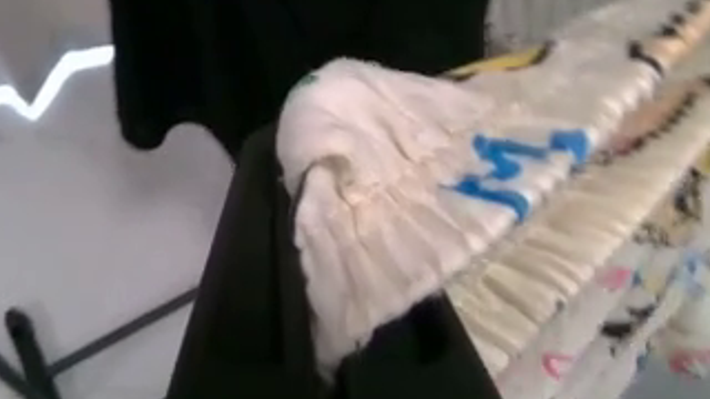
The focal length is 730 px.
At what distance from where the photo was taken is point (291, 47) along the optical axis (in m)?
0.644

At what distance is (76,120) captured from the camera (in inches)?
48.78

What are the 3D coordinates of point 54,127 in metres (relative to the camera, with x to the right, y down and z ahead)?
(-0.542, -0.128, 1.224)

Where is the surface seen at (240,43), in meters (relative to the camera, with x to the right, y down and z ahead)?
(-0.112, -0.150, 0.681)

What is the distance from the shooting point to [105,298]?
114.4 cm

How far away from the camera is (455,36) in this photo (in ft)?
1.918

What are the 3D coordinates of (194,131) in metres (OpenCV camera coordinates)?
(-0.303, -0.124, 1.310)

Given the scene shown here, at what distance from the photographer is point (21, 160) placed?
121.6cm

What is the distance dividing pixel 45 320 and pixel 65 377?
105mm

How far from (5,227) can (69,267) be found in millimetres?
143

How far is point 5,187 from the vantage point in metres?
1.194

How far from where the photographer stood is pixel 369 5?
0.591 metres

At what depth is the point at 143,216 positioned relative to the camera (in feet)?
4.012

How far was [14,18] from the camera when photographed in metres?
0.987
